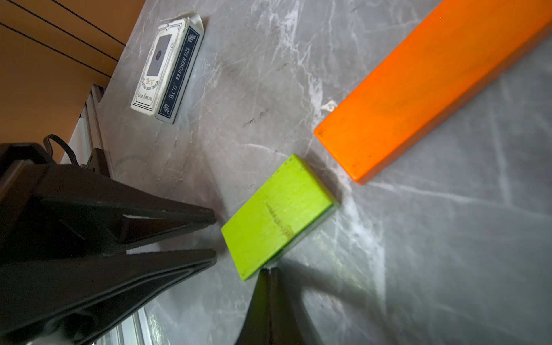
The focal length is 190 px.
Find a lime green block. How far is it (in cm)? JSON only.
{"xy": [294, 198], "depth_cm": 8.7}
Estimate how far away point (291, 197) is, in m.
0.088
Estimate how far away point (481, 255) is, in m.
0.062
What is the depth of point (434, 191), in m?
0.072
